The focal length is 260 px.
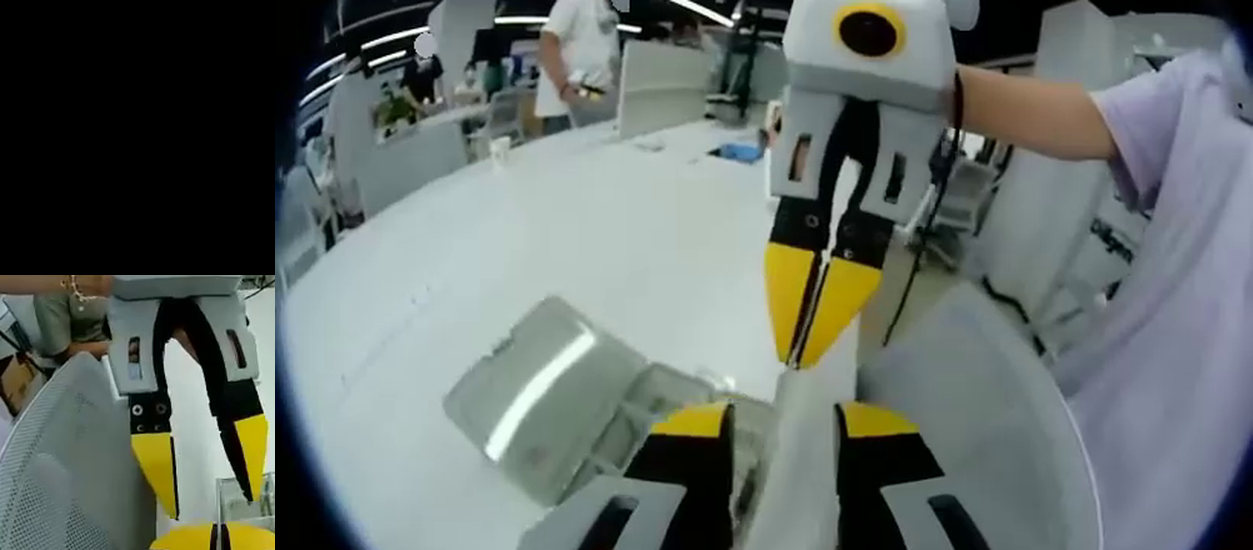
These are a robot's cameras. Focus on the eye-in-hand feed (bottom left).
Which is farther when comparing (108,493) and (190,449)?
(190,449)

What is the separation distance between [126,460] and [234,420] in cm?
24.1

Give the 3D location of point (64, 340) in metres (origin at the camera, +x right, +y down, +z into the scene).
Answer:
(-0.282, -0.257, 0.930)

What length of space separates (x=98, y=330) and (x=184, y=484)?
0.834 m

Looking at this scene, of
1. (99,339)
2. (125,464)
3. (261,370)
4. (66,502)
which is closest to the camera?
(66,502)

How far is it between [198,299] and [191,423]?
0.264 metres

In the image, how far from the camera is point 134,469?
362mm

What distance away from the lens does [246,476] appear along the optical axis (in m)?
0.133

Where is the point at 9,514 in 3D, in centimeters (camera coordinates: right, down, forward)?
(-13.1, 9.6, 22.2)

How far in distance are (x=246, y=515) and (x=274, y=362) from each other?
12.01 inches

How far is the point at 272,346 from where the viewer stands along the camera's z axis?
1.523 feet

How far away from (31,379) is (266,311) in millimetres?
1582

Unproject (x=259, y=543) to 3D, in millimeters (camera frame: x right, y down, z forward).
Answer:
(42, 50, 82)

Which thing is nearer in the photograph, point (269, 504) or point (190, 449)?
point (269, 504)

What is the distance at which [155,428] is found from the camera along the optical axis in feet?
0.446

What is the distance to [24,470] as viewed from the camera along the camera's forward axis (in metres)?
0.254

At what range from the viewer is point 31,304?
3.351 ft

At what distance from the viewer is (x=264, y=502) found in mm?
259

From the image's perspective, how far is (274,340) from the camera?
0.477 m

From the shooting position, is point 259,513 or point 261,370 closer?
point 259,513

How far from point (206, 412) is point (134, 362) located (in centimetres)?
28.1

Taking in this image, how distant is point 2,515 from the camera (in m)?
0.216

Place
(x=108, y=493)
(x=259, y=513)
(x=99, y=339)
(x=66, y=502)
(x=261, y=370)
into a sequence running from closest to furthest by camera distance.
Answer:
1. (x=259, y=513)
2. (x=66, y=502)
3. (x=108, y=493)
4. (x=261, y=370)
5. (x=99, y=339)
